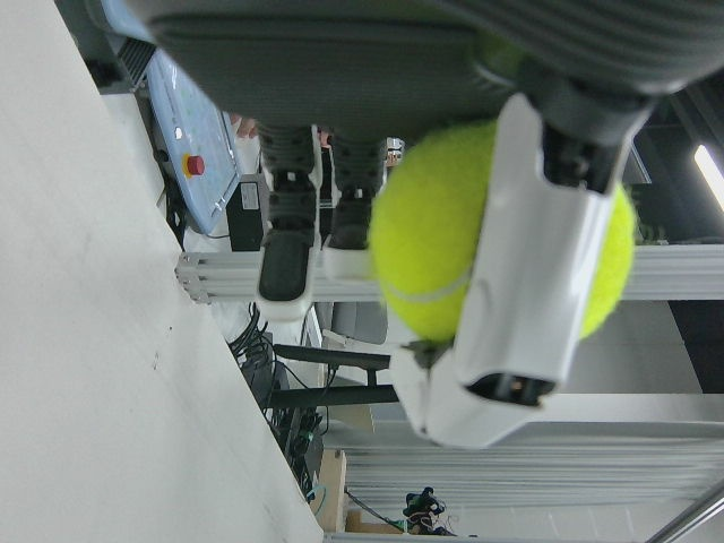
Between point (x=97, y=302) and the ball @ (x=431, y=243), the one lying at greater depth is point (x=97, y=302).
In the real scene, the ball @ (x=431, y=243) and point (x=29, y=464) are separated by 40.6cm, point to point.
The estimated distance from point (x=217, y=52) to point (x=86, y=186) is 42.4cm.
